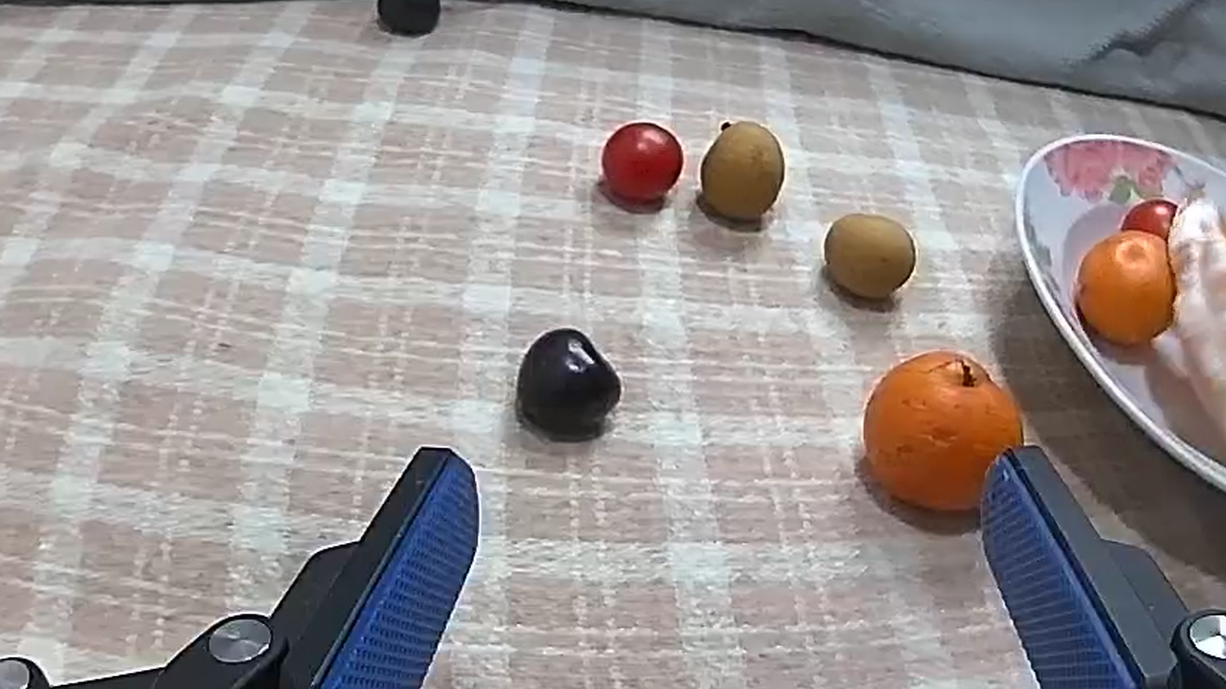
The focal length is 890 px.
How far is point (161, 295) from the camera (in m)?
0.20
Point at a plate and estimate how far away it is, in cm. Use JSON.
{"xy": [1051, 194], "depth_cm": 29.1}
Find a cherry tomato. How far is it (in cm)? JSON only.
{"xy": [640, 161], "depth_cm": 26.9}
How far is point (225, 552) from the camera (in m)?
0.16
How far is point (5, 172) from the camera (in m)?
0.21
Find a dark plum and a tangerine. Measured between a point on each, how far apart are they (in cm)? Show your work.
Dark plum: pixel (568, 384), depth ≈ 20.2 cm
Tangerine: pixel (939, 432), depth ≈ 19.8 cm
Gap in the image plane ≈ 8.6 cm
Depth gap = 20.2 - 19.8 = 0.4 cm
Distance = √(gap in the image plane² + depth gap²) = √(8.6² + 0.4²) = 8.6 cm
